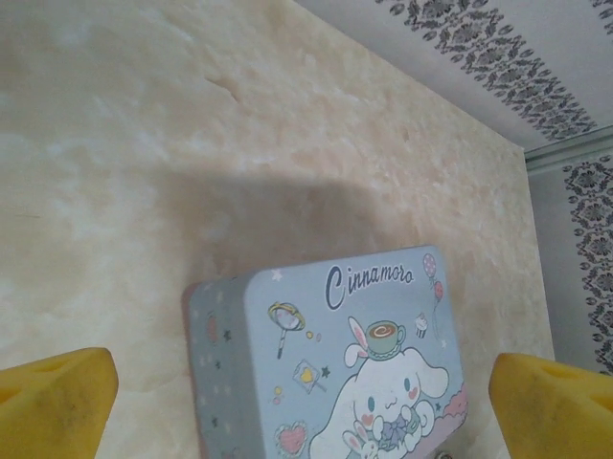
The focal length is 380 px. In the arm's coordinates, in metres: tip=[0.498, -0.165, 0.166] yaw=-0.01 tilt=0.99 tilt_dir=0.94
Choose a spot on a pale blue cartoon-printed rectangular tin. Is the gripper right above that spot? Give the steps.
Pale blue cartoon-printed rectangular tin: pixel (324, 359)
Spot straight below the gripper: (119, 353)
Offset right in the picture ~ 0.075 m
Offset up in the picture ~ -0.001 m
Picture right, in the arm's axes = (cos(yaw), sin(yaw)) = (cos(-0.01), sin(-0.01)) = (1.000, -0.010)
Picture up, in the arm's axes = (-sin(yaw), cos(yaw)) = (0.010, 1.000)
Move = offset right * picture right + offset up * picture up = 0.075 * (1.000, -0.010) + (-0.001) * (0.010, 1.000) = (0.075, -0.002) m
Target = tip + move = (0.498, -0.165) + (0.075, -0.002) = (0.573, -0.167) m
Length of the move = sqrt(0.075**2 + (-0.002)**2) = 0.075 m
Lined up (within 0.02 m)? 0.075 >= 0.02, so no
